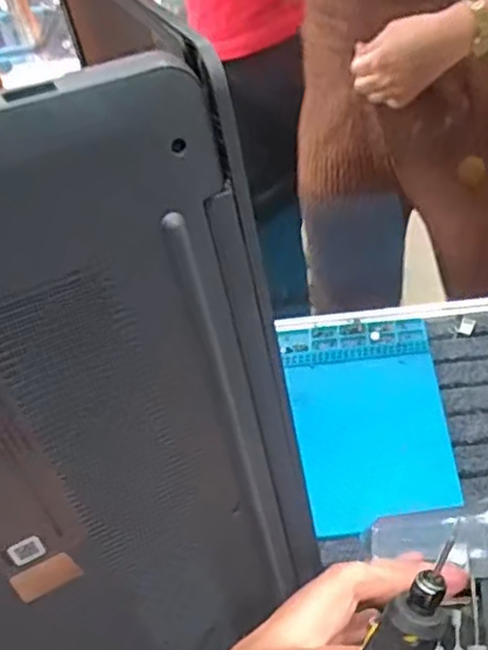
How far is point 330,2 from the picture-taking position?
36.65 inches

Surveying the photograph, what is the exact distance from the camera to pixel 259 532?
32.3 centimetres

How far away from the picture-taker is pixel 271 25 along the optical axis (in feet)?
4.322

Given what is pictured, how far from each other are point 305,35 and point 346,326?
468 mm

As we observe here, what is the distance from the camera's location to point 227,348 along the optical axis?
0.268 m

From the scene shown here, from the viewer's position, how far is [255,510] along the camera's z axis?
315 mm

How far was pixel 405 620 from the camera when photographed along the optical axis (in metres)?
0.214

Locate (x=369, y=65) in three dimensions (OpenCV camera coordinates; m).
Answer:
(0.146, -0.285, 0.826)

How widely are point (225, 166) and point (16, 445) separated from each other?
4.41 inches

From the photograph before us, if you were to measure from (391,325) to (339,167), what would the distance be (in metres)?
0.378

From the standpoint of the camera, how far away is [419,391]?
606mm

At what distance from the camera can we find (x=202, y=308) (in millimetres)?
253

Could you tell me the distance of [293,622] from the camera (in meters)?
0.284

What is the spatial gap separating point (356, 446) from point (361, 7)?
61.9cm

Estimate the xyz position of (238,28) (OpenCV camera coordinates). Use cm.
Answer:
(0.5, -49.4, 130.4)

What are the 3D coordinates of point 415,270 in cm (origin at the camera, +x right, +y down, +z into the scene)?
(28.1, -8.5, 114.9)
